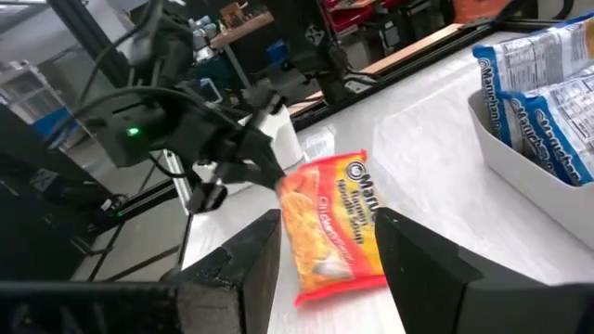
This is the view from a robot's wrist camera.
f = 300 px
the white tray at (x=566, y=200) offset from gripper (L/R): 19.8 cm right
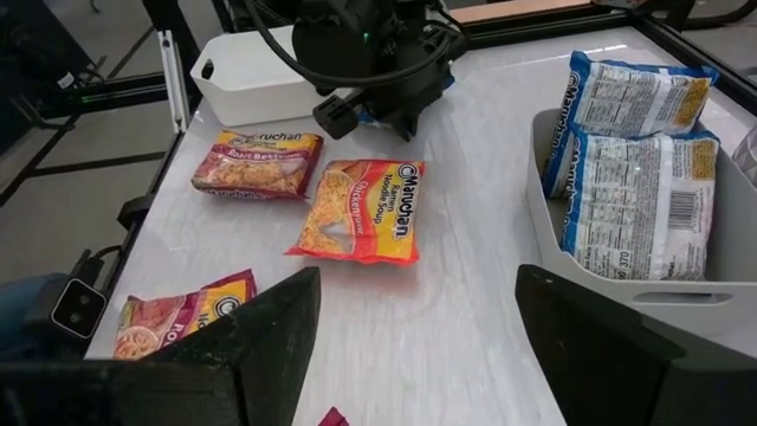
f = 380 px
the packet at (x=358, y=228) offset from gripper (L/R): 3.1 cm left
